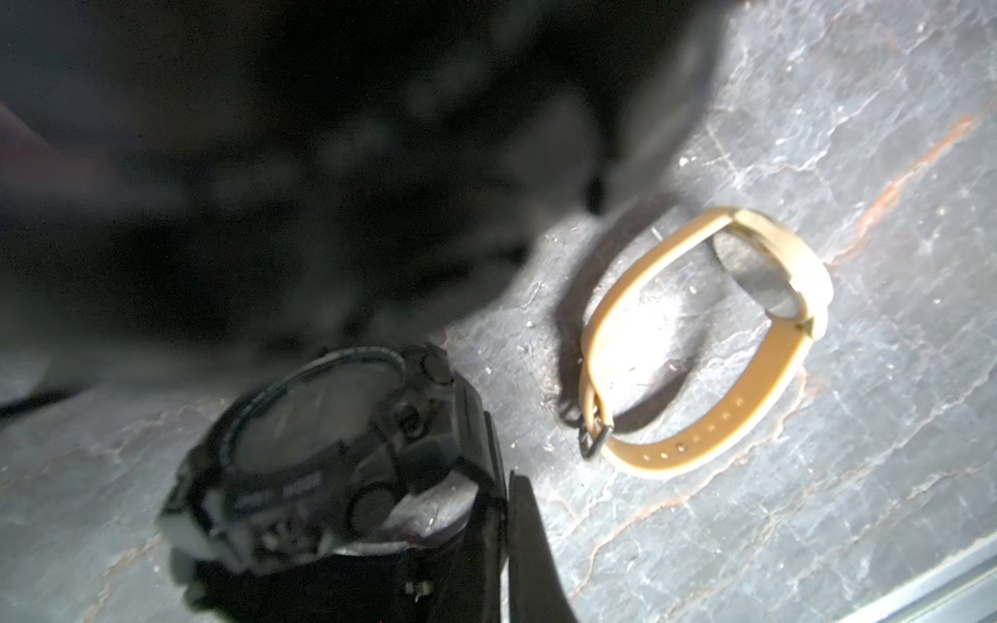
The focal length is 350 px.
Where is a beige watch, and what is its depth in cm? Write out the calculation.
Pixel: (770, 260)
Opposite edges: (615, 283), (768, 408)
Span in pixels = √((768 − 615)² + (408 − 283)²) = 198 px
True span ≈ 5.3 cm
Depth = focal length × true span / span in pixels = 350 × 5.3 / 198 = 9.4 cm
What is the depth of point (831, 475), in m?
0.13
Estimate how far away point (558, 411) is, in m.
0.12
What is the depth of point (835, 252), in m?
0.12
